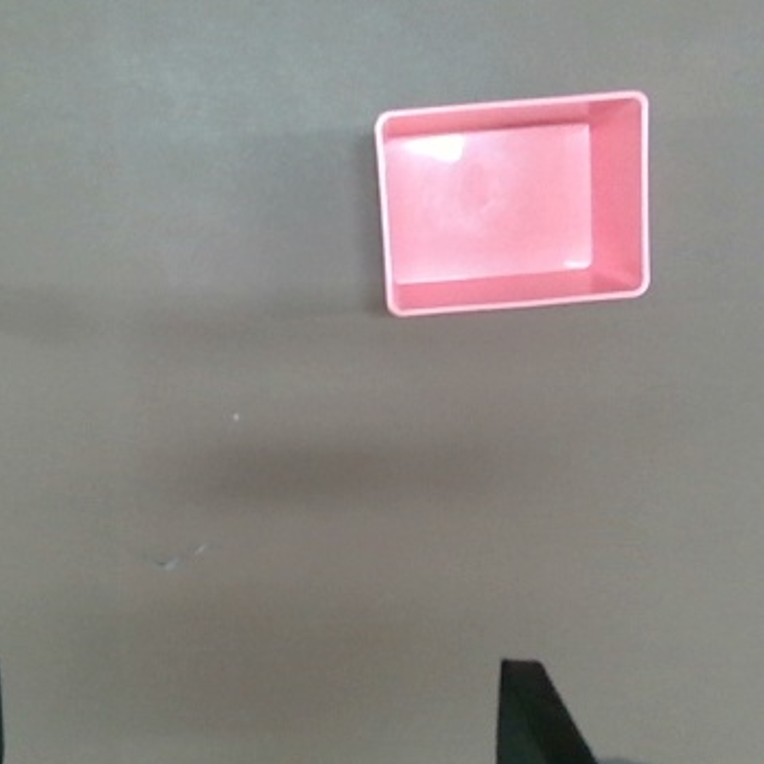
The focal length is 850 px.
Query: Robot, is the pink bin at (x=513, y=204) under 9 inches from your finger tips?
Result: no
